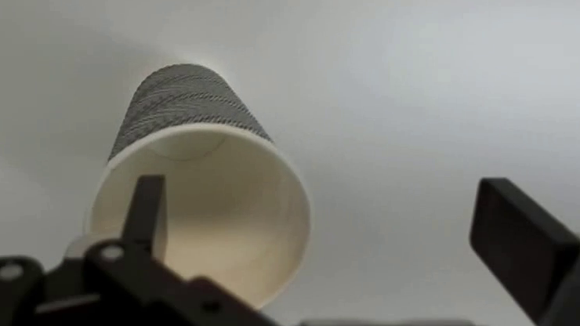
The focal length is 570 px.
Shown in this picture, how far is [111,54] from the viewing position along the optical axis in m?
0.302

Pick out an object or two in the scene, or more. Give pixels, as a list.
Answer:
- cup (220, 197)

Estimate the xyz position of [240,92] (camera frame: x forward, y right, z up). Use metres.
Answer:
(0.329, -0.029, 0.041)

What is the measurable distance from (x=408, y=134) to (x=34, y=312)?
297 mm

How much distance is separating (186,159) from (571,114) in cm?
25.0

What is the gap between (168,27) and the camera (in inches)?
11.90

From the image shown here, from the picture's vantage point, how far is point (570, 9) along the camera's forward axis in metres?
0.358

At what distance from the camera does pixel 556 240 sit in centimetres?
13.6

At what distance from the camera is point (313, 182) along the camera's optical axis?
14.52 inches

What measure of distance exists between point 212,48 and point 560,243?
0.221 meters

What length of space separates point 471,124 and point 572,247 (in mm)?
253

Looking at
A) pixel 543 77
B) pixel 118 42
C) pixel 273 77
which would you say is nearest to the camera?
pixel 118 42

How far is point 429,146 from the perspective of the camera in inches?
14.87

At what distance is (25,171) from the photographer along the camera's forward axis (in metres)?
0.319

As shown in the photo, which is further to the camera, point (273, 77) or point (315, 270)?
point (315, 270)

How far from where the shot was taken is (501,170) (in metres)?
0.399

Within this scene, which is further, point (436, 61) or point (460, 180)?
point (460, 180)

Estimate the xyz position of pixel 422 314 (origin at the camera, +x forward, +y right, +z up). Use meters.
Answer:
(0.440, 0.094, -0.109)
